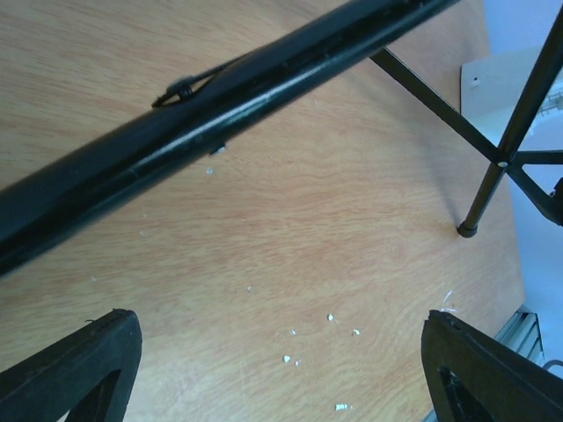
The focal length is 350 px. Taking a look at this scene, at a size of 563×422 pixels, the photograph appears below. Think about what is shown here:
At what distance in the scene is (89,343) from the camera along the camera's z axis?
7.7cm

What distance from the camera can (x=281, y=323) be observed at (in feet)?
0.604

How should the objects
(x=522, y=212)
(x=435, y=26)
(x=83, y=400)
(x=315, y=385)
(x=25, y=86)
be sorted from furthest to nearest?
1. (x=522, y=212)
2. (x=435, y=26)
3. (x=315, y=385)
4. (x=25, y=86)
5. (x=83, y=400)

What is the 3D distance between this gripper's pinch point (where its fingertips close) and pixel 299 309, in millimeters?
103

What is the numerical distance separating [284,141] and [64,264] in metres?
0.129

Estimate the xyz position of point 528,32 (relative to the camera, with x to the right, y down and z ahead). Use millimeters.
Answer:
(462, -325, 632)

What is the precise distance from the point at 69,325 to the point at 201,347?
5.5cm

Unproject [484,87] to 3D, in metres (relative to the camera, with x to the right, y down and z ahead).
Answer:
(0.270, -0.159, 0.447)

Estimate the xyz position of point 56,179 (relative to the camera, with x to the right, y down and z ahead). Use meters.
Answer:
(-0.034, -0.004, 0.052)

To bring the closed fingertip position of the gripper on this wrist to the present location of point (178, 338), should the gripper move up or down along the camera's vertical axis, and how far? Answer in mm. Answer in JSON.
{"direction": "down", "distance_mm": 20}

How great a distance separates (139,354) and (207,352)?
0.053 m

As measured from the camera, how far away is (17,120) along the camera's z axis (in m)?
0.111

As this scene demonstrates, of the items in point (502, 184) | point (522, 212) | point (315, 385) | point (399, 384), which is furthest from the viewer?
point (522, 212)

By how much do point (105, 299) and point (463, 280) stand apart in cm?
38.5

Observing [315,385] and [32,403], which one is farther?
[315,385]

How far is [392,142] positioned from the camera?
0.992 ft

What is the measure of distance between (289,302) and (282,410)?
5.4 cm

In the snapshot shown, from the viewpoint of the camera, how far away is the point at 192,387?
0.143 meters

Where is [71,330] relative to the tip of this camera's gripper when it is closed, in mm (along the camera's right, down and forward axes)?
(-70, 7, 20)

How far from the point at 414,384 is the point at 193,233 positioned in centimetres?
23.9

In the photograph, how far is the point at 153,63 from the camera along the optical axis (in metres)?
0.148

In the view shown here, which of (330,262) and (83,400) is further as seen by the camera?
(330,262)

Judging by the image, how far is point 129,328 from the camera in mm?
96

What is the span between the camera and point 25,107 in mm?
113

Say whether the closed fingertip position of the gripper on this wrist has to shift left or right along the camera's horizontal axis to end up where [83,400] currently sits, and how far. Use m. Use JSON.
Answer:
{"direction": "left", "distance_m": 0.047}

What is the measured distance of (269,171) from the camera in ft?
0.626

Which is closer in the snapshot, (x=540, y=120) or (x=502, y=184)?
(x=540, y=120)
